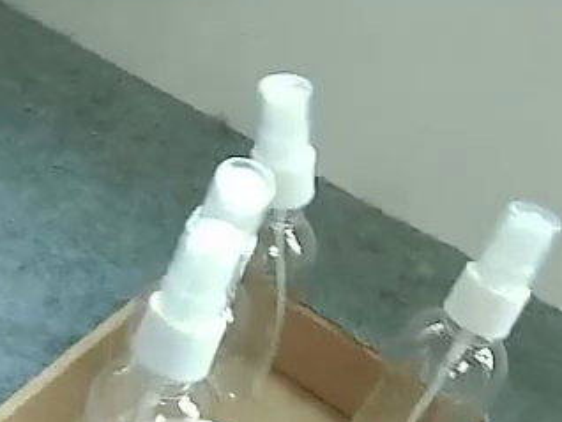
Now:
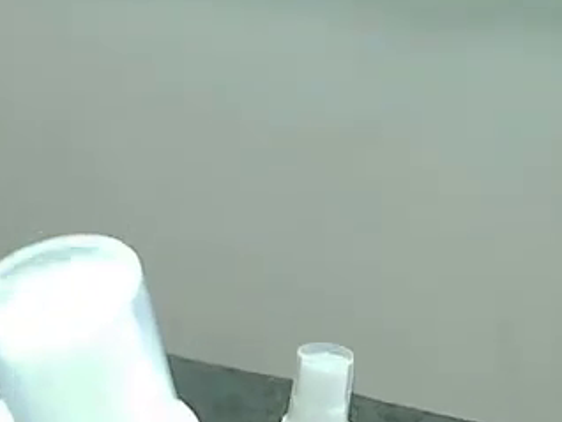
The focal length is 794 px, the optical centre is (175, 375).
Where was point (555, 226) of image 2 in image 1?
out of view
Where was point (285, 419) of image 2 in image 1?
[471, 264]
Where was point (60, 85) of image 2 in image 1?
out of view
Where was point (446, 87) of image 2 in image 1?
out of view
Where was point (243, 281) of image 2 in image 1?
[430, 130]
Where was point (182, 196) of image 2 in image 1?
[403, 23]
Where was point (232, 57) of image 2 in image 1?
out of view
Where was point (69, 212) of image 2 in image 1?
[280, 8]
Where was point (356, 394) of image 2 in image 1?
hidden
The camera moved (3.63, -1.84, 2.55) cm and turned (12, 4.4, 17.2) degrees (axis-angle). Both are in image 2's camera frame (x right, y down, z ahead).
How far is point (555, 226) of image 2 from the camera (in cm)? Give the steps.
In image 1: out of view, so can't triangulate
Depth by eye ~ 38.0 cm
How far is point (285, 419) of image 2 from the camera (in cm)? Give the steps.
In image 1: (471, 264)
Lens distortion: small
Without the rotation = (471, 264) rotated by (-12, -4.4, -17.2) degrees = (380, 359)
Shift in x = 380 - 285 = 95 px
Pixels from centre = 380 - 175 = 205 px
Depth = (focal length * move right - pixels from centre * move ahead) / shift = (794 * 3.63 - 205 * 2.55) / 95 = (2882.22 - 522.75) / 95 = 2359.47 / 95 = 24.8 cm
